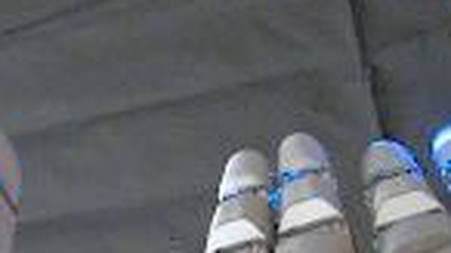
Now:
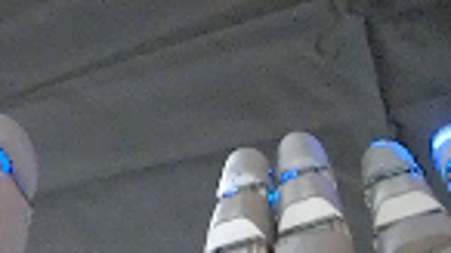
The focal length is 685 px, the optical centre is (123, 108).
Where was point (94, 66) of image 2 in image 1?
[72, 9]
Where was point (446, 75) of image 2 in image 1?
[421, 16]
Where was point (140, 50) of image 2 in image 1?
out of view
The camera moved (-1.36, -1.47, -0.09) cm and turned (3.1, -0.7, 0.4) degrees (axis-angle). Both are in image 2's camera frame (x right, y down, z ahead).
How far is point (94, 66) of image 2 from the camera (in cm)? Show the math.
Same point in image 1: (72, 9)
Lens distortion: small, but non-square pixels can throw off triangulation
Depth ~ 69.9 cm
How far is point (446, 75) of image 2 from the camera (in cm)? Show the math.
Same point in image 1: (421, 16)
Lens distortion: small, but non-square pixels can throw off triangulation
Depth ~ 56.4 cm
